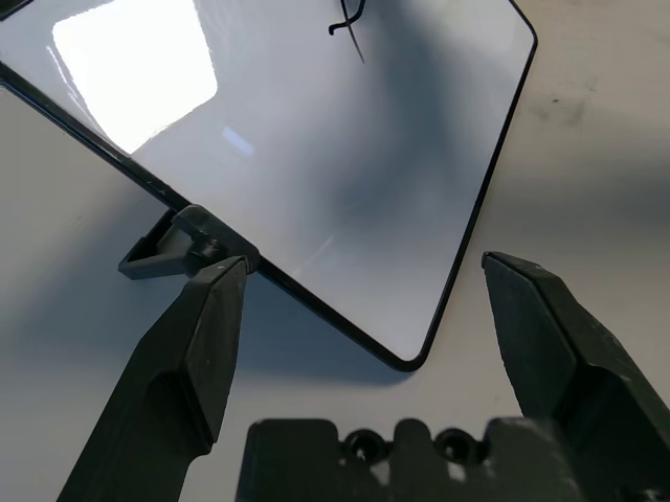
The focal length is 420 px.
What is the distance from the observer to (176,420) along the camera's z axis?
1.45 inches

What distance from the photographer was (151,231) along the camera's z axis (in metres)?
0.115

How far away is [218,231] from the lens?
0.064m

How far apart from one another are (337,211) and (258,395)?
43 mm

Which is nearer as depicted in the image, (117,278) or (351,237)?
(351,237)

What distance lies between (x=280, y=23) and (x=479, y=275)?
0.071 meters

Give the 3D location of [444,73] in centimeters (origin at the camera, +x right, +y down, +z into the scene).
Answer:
(3.0, -4.9, 11.3)

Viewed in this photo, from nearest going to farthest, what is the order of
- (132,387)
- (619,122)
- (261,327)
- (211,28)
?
(132,387), (211,28), (261,327), (619,122)

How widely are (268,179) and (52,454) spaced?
72mm

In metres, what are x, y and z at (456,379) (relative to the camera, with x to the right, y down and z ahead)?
(0.025, 0.026, 0.086)

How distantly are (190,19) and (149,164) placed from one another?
2.9 centimetres

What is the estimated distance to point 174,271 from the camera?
77 mm

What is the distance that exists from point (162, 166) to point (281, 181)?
0.021 meters

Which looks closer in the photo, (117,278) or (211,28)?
(211,28)

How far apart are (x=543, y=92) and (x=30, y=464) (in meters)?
0.171

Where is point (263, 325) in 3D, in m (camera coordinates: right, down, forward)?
(-0.017, 0.017, 0.097)

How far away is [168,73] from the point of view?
0.067m

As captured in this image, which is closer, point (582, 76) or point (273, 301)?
point (273, 301)

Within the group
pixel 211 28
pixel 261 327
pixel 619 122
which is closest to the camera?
pixel 211 28

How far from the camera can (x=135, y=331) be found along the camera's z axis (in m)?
0.098

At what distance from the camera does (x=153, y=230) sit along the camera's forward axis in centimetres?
11.5

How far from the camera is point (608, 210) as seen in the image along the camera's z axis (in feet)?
0.354

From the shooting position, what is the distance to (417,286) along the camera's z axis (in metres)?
0.090
